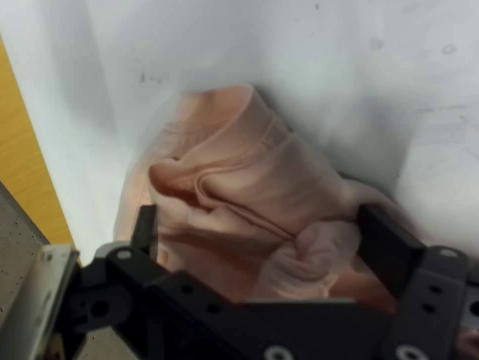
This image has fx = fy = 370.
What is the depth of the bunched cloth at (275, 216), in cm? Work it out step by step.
Actual size ≈ 10.3 cm
Edge pixels: (151, 145), (361, 265)
Size in the image = √((361 - 151)² + (265 - 145)²) = 242 px
Depth = focal length · actual size / size in the image = 370 · 10.3 / 242 = 15.7 cm
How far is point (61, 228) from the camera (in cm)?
40.8
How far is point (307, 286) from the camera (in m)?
0.141
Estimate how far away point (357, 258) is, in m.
0.154
